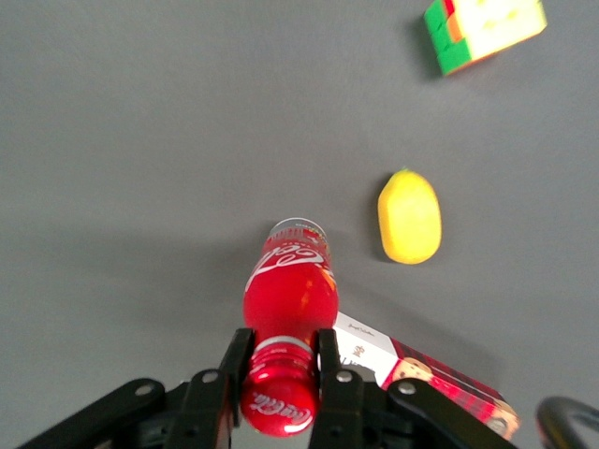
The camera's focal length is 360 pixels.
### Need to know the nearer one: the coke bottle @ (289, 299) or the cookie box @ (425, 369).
the coke bottle

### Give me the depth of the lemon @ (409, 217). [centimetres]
29.9 centimetres

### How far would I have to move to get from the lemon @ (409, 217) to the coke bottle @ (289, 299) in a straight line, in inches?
6.8 inches

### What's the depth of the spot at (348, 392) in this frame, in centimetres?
10.0 centimetres

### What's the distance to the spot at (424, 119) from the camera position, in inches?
12.9 inches

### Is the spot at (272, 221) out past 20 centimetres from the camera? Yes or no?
yes

